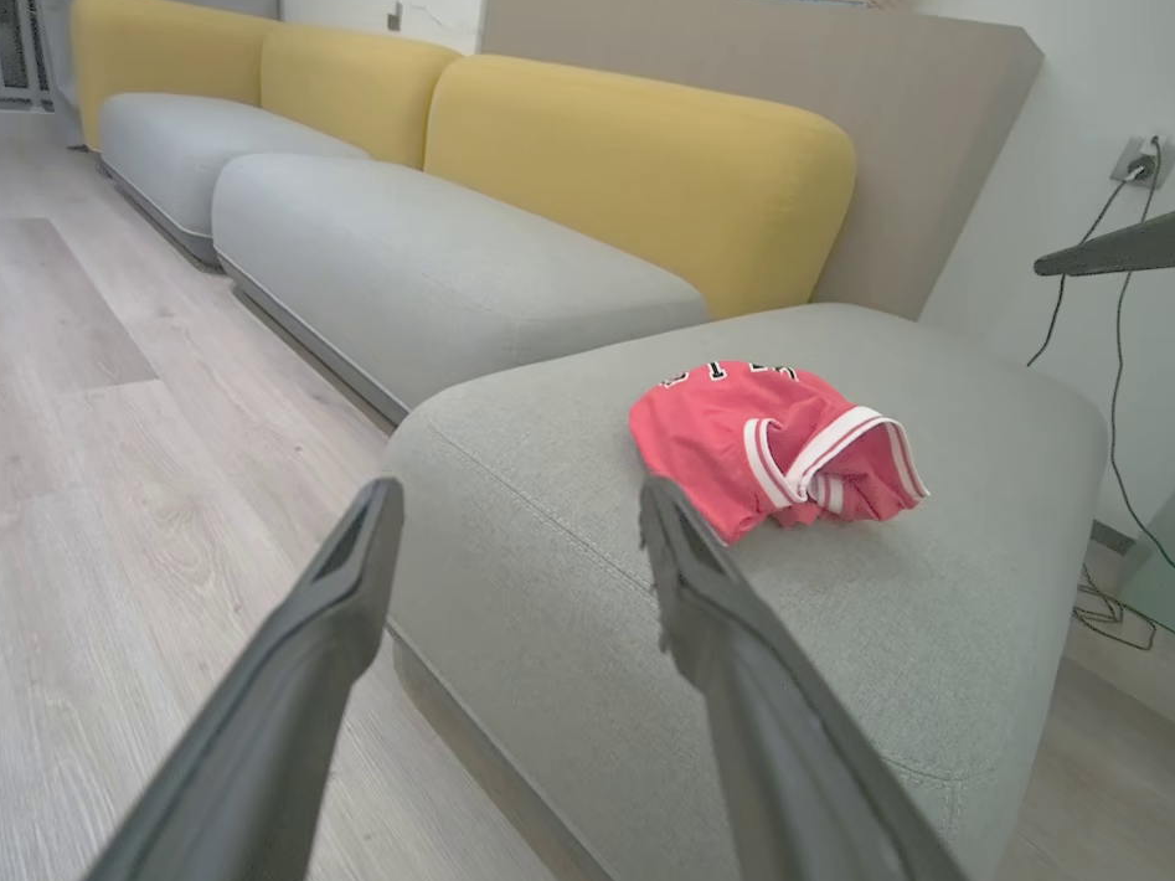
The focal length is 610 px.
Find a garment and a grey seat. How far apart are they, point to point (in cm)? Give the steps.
Garment: pixel (736, 412), depth ≈ 45.6 cm
Grey seat: pixel (918, 601), depth ≈ 42.7 cm
Gap in the image plane ≈ 18.3 cm
Depth gap = 45.6 - 42.7 = 2.9 cm
Total distance = √(gap in the image plane² + depth gap²) = √(18.3² + 2.9²) = 18.5 cm
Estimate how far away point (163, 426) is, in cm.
103.8
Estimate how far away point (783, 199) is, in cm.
110.2
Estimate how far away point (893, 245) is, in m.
1.19
